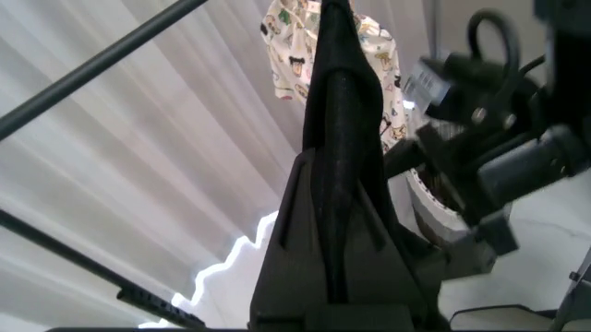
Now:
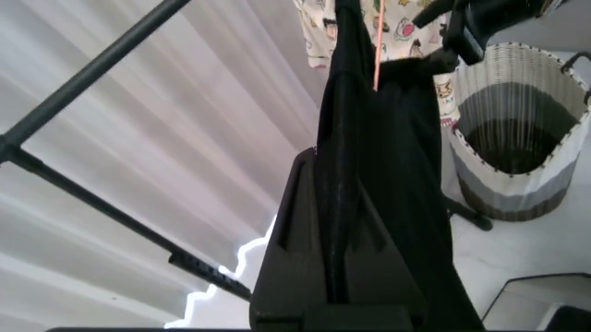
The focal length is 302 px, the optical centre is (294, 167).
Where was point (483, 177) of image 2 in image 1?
[434, 212]
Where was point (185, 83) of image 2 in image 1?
[148, 104]
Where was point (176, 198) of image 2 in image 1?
[131, 222]
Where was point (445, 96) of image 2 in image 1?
[399, 138]
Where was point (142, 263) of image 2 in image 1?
[88, 291]
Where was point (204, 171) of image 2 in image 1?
[163, 194]
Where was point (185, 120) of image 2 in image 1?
[145, 141]
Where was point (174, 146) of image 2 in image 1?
[132, 167]
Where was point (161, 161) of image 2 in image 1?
[116, 183]
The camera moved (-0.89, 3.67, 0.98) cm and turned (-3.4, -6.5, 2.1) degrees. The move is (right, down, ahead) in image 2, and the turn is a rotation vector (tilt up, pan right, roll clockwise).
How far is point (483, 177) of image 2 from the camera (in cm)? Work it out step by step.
Same point in image 1: (434, 212)
Lens distortion: small
Without the rotation = (434, 212) rotated by (3.4, 6.5, -2.1) degrees = (478, 190)
Parallax in y = 190 − 177 = 13 px
Pixels from centre = 190 − 167 = 23 px
Depth = (focal length × move down − pixels from centre × move ahead) / parallax = (302 × 3.67 − 23 × 0.98) / 13 = (1108.34 − 22.54) / 13 = 1085.8 / 13 = 83.5 cm
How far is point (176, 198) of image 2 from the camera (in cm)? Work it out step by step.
Same point in image 1: (131, 222)
Lens distortion: small
Without the rotation = (131, 222) rotated by (3.4, 6.5, -2.1) degrees = (176, 206)
Parallax in y = 206 − 198 = 8 px, too small to triangulate
Depth ≈ 130.6 cm
